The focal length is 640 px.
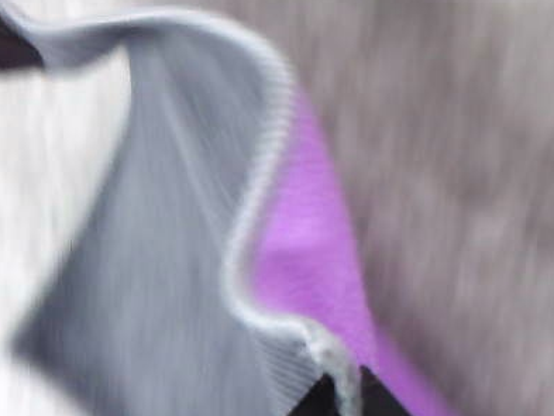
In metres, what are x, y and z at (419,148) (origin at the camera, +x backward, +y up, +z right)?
(-0.191, 0.018, 0.043)

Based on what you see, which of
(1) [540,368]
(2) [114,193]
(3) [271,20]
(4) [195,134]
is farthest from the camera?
(2) [114,193]

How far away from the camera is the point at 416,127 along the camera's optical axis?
0.632 feet

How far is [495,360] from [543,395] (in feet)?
0.051

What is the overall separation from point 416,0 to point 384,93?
0.096ft

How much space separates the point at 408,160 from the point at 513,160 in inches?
1.35

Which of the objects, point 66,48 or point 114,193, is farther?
point 114,193

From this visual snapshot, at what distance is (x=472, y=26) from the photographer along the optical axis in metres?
0.181

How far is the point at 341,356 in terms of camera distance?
11.2 cm

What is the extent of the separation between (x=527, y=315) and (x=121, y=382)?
0.187m

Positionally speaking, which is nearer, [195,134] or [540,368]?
[540,368]

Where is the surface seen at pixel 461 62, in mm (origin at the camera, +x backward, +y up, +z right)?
(-183, 42, 54)

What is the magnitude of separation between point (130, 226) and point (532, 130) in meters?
0.182

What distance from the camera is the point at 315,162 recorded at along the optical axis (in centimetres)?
21.4

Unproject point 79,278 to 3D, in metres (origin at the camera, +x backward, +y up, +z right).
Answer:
(-0.313, -0.034, -0.093)

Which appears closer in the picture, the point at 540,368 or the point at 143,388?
the point at 540,368

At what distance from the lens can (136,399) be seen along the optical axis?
0.279 m

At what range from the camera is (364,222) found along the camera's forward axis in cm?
20.4

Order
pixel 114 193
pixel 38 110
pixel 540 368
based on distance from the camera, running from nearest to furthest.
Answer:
1. pixel 540 368
2. pixel 114 193
3. pixel 38 110

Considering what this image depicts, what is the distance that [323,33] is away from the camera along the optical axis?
0.722ft

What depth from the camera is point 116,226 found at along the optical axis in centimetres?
29.6

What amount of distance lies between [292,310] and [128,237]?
13.3 centimetres

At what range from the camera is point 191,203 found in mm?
262
